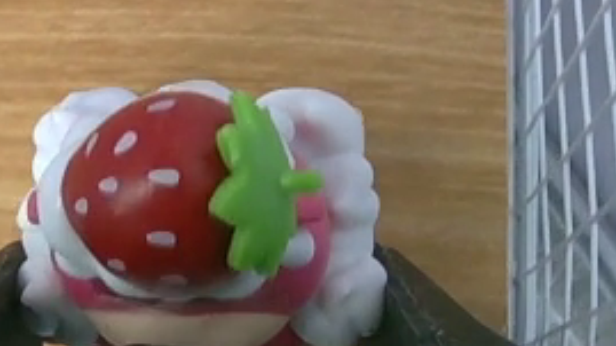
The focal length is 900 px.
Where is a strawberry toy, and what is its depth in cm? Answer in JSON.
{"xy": [198, 218], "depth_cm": 10.7}
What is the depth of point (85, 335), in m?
0.129
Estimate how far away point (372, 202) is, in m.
0.130
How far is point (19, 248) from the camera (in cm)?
13.7
